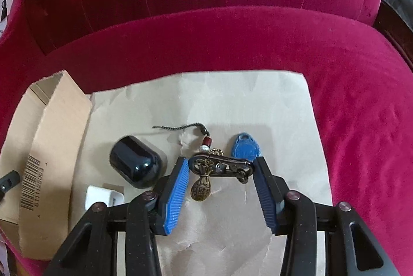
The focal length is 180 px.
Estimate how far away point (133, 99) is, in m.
0.191
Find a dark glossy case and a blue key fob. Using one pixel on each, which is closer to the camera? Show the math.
Dark glossy case: pixel (136, 165), depth ≈ 12.5 cm
Blue key fob: pixel (246, 147), depth ≈ 15.9 cm
Comparison: 12.5 < 15.9
Closer to the camera: dark glossy case
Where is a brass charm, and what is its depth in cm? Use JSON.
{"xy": [201, 189], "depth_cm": 11.7}
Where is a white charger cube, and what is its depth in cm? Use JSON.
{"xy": [104, 198], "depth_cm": 11.7}
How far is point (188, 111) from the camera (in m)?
0.175
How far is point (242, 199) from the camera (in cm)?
13.9
